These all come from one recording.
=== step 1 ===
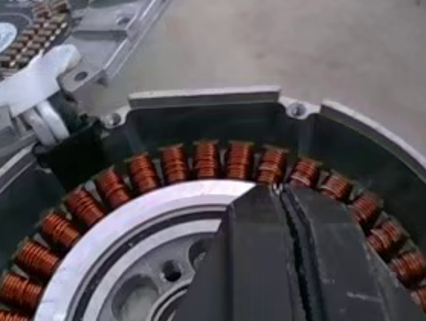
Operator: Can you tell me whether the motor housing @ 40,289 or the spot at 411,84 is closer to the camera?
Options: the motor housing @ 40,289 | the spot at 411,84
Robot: the motor housing @ 40,289
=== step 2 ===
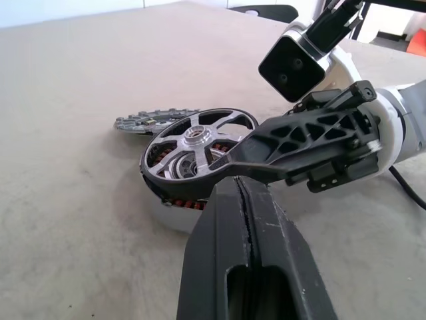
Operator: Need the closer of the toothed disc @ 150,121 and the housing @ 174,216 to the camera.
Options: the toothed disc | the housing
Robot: the housing
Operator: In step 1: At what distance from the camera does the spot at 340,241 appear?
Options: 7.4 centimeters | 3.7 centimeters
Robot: 7.4 centimeters
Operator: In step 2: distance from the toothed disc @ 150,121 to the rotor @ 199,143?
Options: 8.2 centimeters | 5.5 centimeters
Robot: 8.2 centimeters
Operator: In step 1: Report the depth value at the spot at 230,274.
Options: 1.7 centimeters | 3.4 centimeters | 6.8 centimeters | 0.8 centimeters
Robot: 6.8 centimeters
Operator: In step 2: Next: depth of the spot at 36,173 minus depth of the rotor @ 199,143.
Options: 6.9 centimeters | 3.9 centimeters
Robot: 3.9 centimeters
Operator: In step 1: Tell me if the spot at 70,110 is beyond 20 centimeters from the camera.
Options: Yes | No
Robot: No
